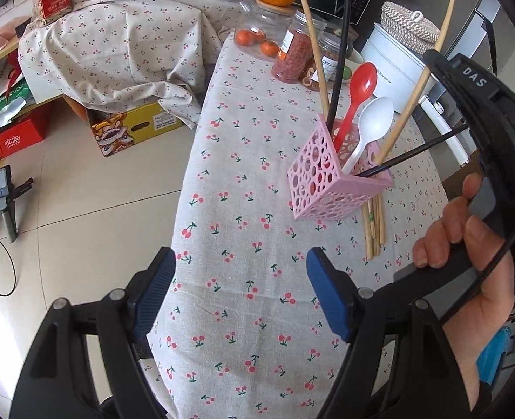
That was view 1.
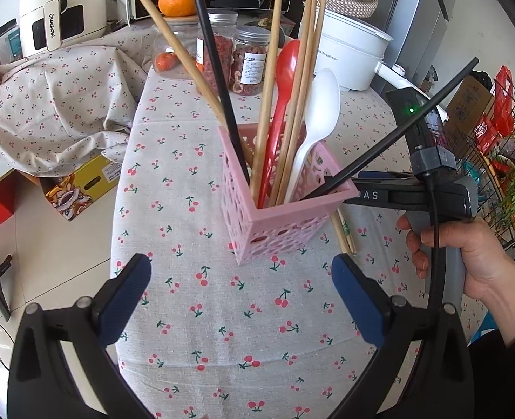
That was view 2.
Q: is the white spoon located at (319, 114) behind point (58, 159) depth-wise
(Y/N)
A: N.
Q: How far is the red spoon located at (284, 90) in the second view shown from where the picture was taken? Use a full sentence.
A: The range from the camera to the red spoon located at (284, 90) in the second view shown is 13.3 cm.
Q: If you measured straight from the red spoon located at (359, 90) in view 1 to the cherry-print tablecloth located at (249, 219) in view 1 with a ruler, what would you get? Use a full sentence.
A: The cherry-print tablecloth located at (249, 219) in view 1 lies at a distance from the red spoon located at (359, 90) in view 1 of about 18.4 cm.
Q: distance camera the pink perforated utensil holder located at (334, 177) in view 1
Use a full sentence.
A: Along the camera's viewing axis, the pink perforated utensil holder located at (334, 177) in view 1 is 17.2 cm out.
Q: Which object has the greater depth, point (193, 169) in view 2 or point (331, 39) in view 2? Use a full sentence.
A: Between point (193, 169) in view 2 and point (331, 39) in view 2, the one lying at greater depth is point (331, 39) in view 2.
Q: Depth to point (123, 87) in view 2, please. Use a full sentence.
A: The camera is separated from point (123, 87) in view 2 by 35.1 cm.
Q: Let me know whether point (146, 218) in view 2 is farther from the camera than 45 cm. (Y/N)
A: N.
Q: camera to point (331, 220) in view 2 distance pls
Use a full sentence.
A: The image puts point (331, 220) in view 2 at a depth of 23.7 cm.
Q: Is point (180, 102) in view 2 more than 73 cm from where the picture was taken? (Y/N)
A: N.
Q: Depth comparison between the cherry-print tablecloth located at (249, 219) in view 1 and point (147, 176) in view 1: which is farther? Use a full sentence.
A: Given the cherry-print tablecloth located at (249, 219) in view 1 and point (147, 176) in view 1, the farther one from the lens is point (147, 176) in view 1.
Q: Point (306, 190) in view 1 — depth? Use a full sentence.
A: The range from the camera to point (306, 190) in view 1 is 22.3 cm.
